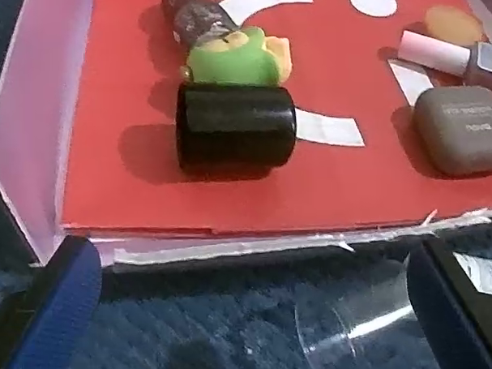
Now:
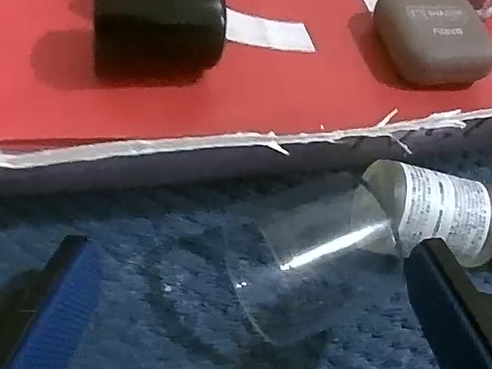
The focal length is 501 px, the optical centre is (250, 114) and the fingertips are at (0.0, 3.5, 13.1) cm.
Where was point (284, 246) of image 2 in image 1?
[342, 318]
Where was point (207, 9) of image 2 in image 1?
[278, 118]
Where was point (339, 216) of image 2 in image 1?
[386, 295]
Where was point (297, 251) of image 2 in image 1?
[353, 323]
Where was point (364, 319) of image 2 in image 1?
out of view
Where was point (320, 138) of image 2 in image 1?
[377, 237]
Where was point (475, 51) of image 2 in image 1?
out of view
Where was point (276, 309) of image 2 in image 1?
[336, 367]
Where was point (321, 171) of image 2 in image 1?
[371, 255]
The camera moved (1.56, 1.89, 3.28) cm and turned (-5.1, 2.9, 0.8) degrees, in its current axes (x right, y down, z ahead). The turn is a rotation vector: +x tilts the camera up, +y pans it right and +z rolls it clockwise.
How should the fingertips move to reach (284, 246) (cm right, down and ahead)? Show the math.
Same point in image 1: (342, 318)
Lens distortion: too large to triangulate
Estimated depth ≈ 12.1 cm
Right of the camera = (x - centre x) * depth / focal length = (284 - 250) * 12.1 / 501 = 0.8 cm
Down from the camera = (y - centre y) * depth / focal length = (246 - 114) * 12.1 / 501 = 3.2 cm
From the fingertips = (right, down, depth) - fingertips = (0.8, 3.2, 12.1) - (0.0, 3.5, 13.1) = (0.8, -0.3, -1.0) cm
Would the fingertips close on that exact spot? yes
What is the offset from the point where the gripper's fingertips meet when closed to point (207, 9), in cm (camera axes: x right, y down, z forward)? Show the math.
Same point in image 1: (278, 118)
Lens distortion: small
With the camera's turn undone = (278, 118) rotated by (5.1, -2.9, -0.8) degrees = (252, 73)
Shift in y = 73 - 9 = 64 px
Pixels from centre = 73 - 114 = -41 px
Depth = (focal length * move down - pixels from centre * move ahead) / shift = (501 * 1.89 - (-41) * 3.28) / 64 = (946.89 - (-134.48)) / 64 = 1081.37 / 64 = 16.9 cm
Right of the camera = (x - centre x) * depth / focal length = (207 - 250) * 16.9 / 501 = -1.5 cm
Down from the camera = (y - centre y) * depth / focal length = (9 - 114) * 16.9 / 501 = -3.5 cm
From the fingertips = (right, down, depth) - fingertips = (-1.5, -3.5, 16.9) - (0.0, 3.5, 13.1) = (-1.5, -7.0, 3.8) cm
Would the fingertips close on that exact spot? no
